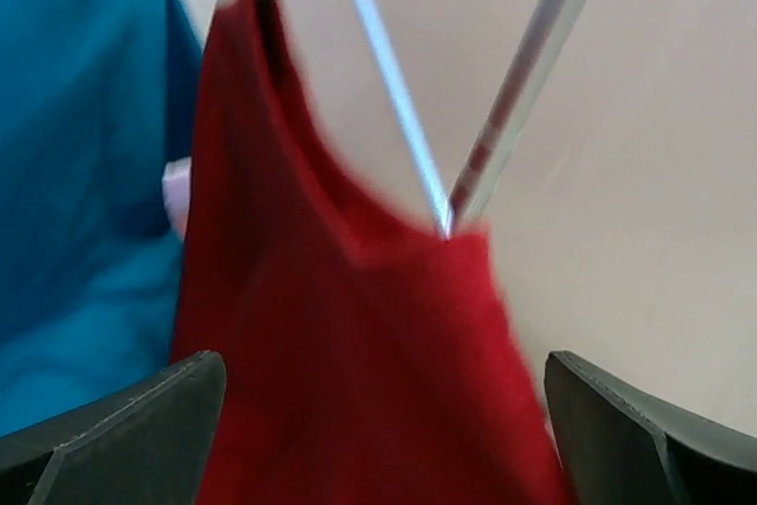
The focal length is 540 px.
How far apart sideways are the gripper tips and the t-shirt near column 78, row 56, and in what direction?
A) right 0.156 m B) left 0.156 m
B
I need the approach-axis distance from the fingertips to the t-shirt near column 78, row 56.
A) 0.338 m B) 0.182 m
B
